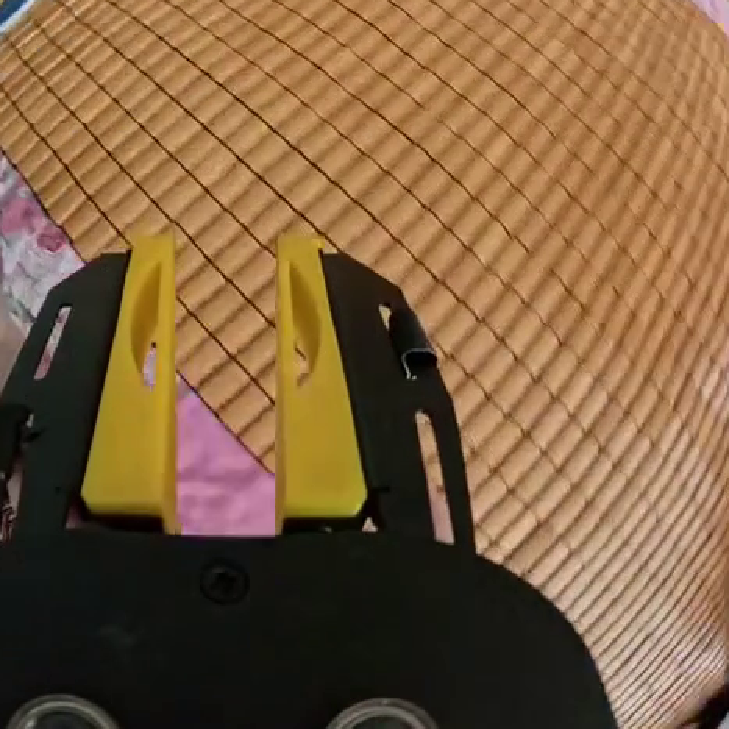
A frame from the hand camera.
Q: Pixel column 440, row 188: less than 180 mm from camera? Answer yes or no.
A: no
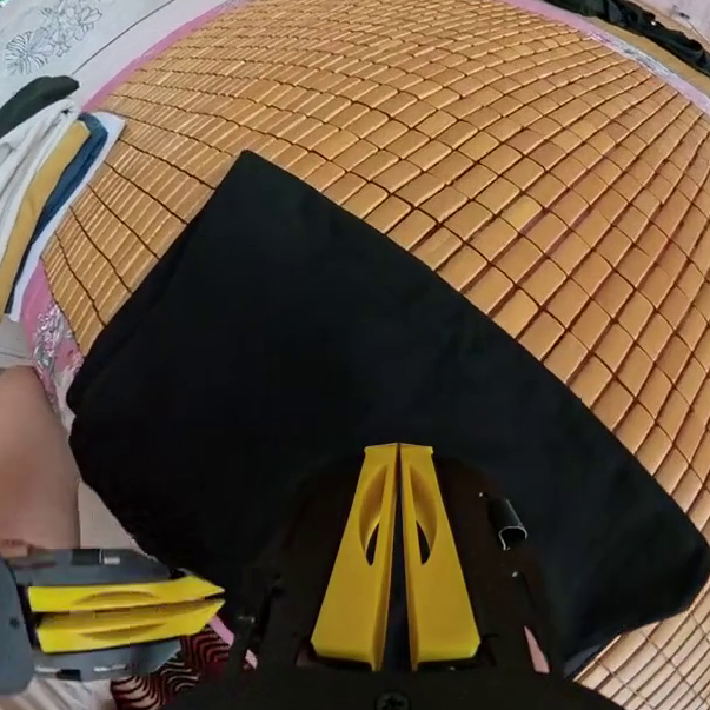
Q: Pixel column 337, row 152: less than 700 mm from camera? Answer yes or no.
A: yes
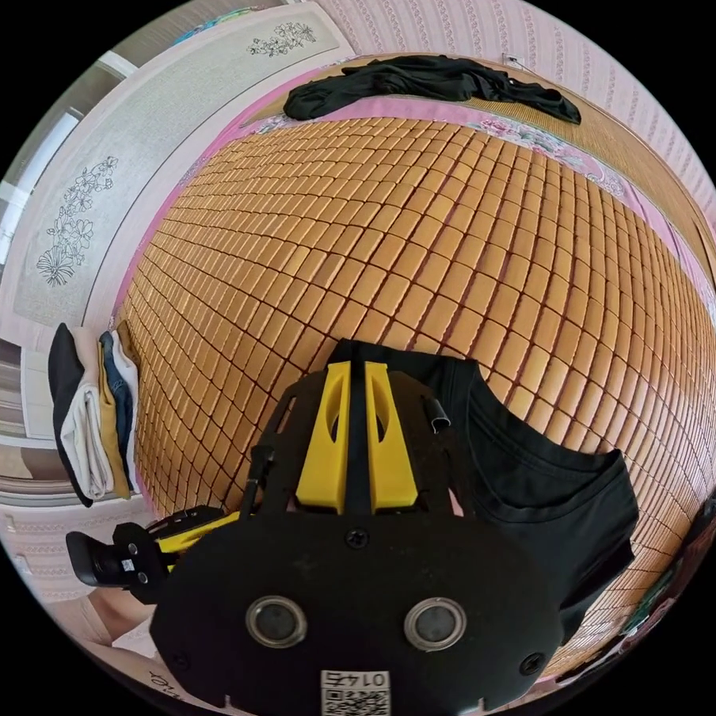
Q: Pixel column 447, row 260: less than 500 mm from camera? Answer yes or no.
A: yes
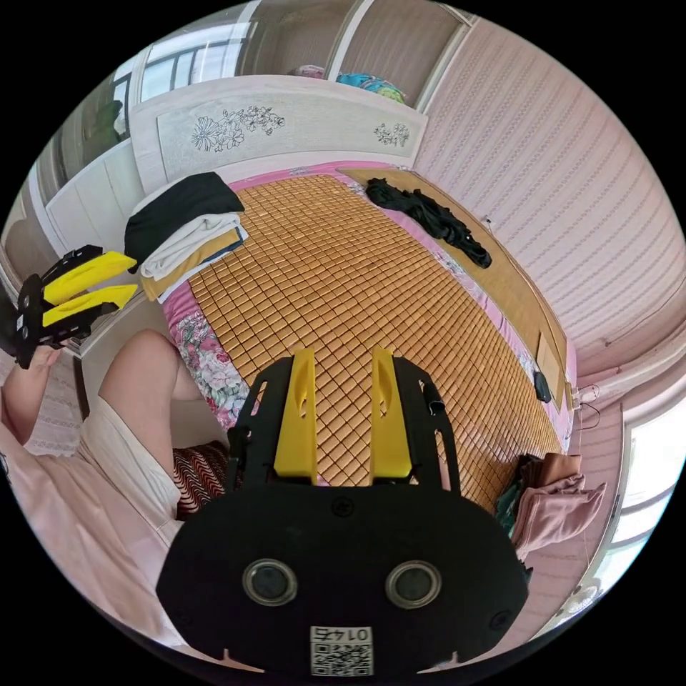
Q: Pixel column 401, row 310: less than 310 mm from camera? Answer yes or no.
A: no
